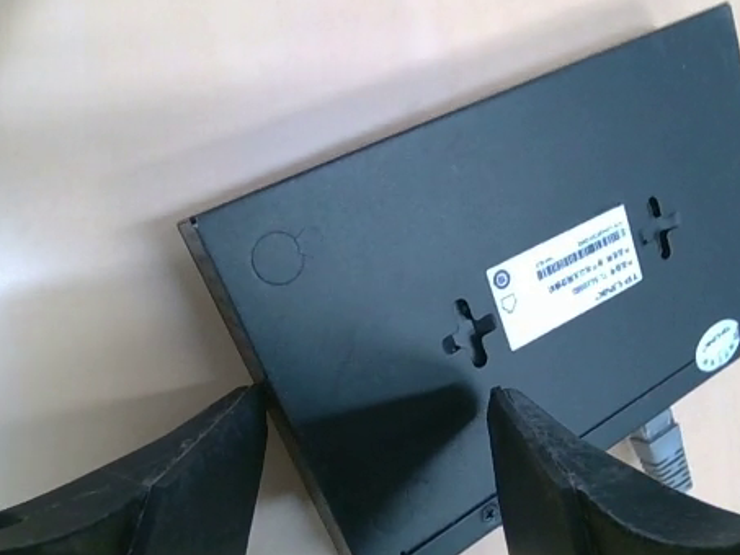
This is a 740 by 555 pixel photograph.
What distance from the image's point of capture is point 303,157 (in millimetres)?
159

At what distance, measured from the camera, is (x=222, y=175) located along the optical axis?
0.15 m

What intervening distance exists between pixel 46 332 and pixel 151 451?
0.05 metres

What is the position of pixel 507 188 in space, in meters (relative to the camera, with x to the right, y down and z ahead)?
(0.033, -0.021, 0.152)

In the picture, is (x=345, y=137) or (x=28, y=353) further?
(x=345, y=137)

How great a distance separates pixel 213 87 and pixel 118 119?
2.2 centimetres

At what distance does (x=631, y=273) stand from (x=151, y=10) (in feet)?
0.43

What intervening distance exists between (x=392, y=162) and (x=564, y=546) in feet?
0.29

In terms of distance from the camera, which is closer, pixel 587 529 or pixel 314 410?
pixel 587 529

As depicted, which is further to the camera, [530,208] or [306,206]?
[530,208]

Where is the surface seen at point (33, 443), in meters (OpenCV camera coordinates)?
(-0.073, 0.036, 0.139)

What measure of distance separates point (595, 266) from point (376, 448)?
0.07 meters

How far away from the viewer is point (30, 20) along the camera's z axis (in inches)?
5.36

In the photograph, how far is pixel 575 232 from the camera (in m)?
0.16

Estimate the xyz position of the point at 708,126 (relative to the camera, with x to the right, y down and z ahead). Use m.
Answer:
(0.095, -0.042, 0.177)

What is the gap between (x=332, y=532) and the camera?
0.16 m

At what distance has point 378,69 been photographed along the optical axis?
165 mm

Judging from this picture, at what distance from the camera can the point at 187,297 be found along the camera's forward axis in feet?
0.49

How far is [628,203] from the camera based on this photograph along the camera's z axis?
0.546ft

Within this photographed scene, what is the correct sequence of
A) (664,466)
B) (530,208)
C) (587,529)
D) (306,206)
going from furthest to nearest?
(664,466)
(530,208)
(306,206)
(587,529)

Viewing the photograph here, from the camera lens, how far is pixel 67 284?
14.0cm

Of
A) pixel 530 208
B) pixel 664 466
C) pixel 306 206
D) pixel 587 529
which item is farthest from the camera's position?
pixel 664 466

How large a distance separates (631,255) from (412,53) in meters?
0.08
